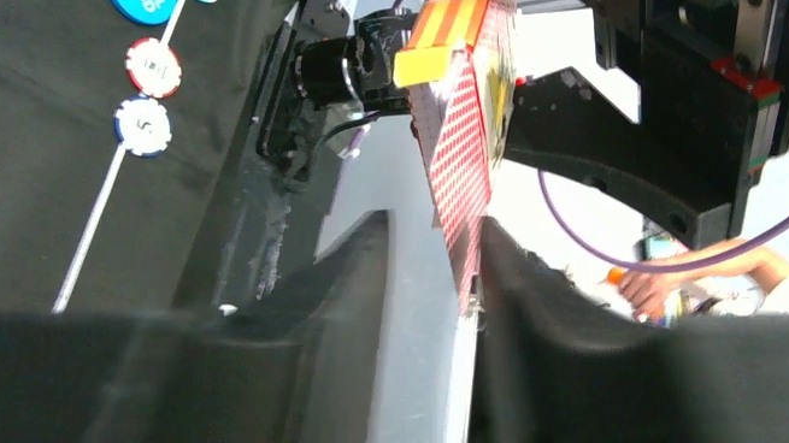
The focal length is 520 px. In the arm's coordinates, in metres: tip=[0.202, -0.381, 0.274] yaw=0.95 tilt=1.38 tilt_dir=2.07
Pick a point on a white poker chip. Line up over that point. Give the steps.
White poker chip: at (141, 123)
Where the gripper would land: (430, 220)
Error right in the picture ≈ 0.088 m (measured parallel to the ground, though from here the point appears left of the landing spot)
Error up in the picture ≈ 0.079 m
Picture right, in the arm's axes = (cos(yaw), sin(yaw)) = (cos(0.95), sin(0.95)) = (0.582, 0.813)
Picture up, in the arm's axes = (-sin(yaw), cos(yaw)) = (-0.813, 0.582)
Move = error right * picture right + error up * picture up = 0.088 * (0.582, 0.813) + 0.079 * (-0.813, 0.582) = (-0.013, 0.118) m
New position = tip + move = (0.202, -0.381) + (-0.013, 0.118) = (0.189, -0.263) m
Distance to move = sqrt((-0.013)^2 + 0.118^2) = 0.119 m
Already lined up (within 0.02 m)? 0.119 >= 0.02, so no
